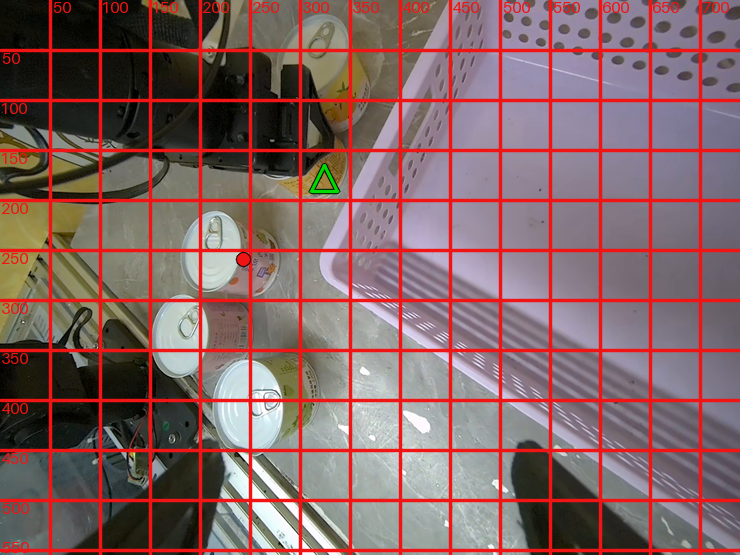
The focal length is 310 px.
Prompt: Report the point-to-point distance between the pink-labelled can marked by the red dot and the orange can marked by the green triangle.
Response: 10.7 cm.

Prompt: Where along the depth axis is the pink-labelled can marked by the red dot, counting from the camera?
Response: 29.7 cm.

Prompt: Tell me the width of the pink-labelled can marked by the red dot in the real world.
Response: 6.6 cm.

